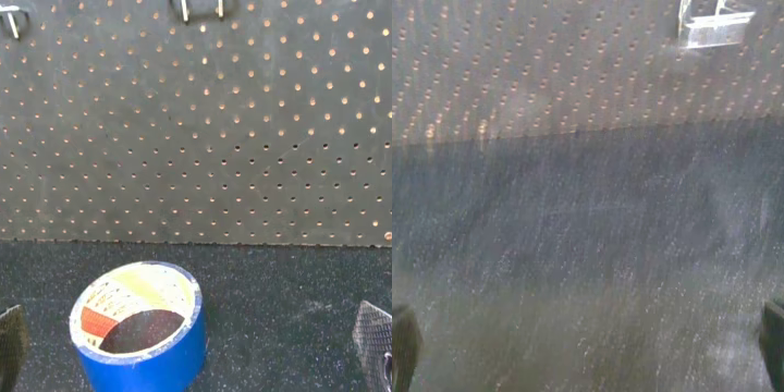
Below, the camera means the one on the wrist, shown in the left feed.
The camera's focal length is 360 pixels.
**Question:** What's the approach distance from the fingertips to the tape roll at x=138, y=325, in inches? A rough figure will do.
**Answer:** 5 in

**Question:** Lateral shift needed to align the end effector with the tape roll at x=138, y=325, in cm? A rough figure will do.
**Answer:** 4 cm left

